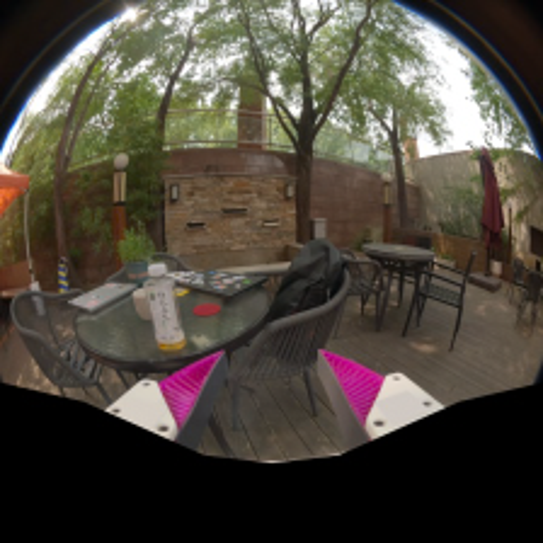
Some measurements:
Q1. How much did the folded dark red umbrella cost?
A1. Can't tell from the photo.

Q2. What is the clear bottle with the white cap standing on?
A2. The bottle is standing on the round glass-topped table.

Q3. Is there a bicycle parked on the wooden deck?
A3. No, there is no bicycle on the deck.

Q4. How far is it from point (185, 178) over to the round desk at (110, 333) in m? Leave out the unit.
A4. 3.59

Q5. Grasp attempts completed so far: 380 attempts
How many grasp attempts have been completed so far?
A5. 380 attempts

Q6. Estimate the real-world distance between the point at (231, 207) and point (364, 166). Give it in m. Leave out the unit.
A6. 3.52

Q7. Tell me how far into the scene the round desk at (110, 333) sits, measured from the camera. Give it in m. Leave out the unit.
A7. 0.43

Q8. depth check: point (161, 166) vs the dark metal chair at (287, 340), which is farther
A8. point (161, 166)

